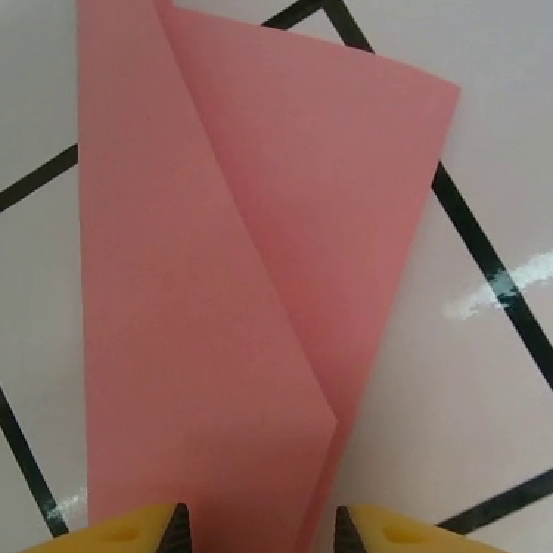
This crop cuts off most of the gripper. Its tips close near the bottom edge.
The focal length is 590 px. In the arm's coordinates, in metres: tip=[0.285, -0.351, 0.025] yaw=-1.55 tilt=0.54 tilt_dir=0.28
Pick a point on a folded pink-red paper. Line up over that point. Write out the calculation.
Folded pink-red paper: pixel (214, 288)
Going straight down, the gripper lands at: (274, 506)
Gap right in the image ≈ -0.012 m
Gap up in the image ≈ 0.041 m
Image right, in the arm's axes = (cos(yaw), sin(yaw)) = (cos(-1.55), sin(-1.55)) = (0.021, -1.000)
Image up, in the arm's axes = (-sin(yaw), cos(yaw)) = (1.000, 0.021)
Move = gap right × image right + gap up × image up = -0.012 × (0.021, -1.000) + 0.041 × (1.000, 0.021) = (0.041, 0.013) m
Goal = tip + move = (0.285, -0.351) + (0.041, 0.013) = (0.326, -0.338) m
Distance to move = √(0.041² + 0.013²) = 0.043 m
Already lined up (within 0.02 m)? 0.043 ≥ 0.02, so no
